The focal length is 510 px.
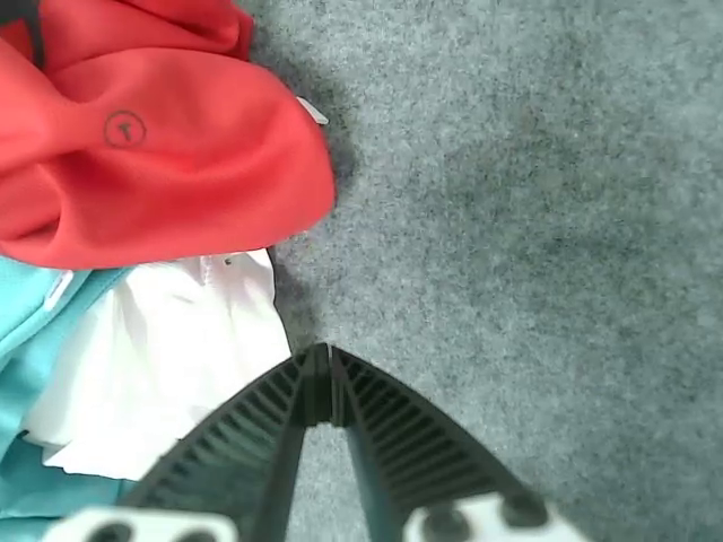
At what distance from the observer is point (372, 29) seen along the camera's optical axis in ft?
0.711

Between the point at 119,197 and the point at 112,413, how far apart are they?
82mm

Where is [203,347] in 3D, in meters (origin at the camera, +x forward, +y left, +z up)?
(0.189, 0.058, -0.028)

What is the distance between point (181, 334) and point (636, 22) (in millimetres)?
216

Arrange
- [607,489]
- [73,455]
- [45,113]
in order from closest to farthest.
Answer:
[45,113] → [73,455] → [607,489]

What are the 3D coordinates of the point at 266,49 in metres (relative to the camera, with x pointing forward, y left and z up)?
(0.222, 0.041, 0.097)

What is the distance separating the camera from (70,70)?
15.5cm

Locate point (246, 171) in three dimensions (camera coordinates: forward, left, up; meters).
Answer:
(0.179, 0.040, 0.035)

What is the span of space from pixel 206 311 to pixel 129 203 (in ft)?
0.160

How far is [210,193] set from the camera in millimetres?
176

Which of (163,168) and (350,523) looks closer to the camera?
(163,168)

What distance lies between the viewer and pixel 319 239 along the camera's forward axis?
22.1 centimetres

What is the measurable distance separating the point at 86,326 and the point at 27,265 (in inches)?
1.11

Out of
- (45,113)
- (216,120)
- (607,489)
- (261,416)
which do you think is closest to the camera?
(261,416)

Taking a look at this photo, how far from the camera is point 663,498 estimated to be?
20.6 cm

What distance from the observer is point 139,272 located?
0.189m

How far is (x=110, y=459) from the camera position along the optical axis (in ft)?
0.629

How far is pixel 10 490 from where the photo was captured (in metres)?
0.178

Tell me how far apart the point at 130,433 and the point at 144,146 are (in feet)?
0.356

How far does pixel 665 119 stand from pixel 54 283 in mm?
233

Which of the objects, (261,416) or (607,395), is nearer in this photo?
(261,416)

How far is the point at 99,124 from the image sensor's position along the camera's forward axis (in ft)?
0.453

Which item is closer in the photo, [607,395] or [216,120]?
[216,120]
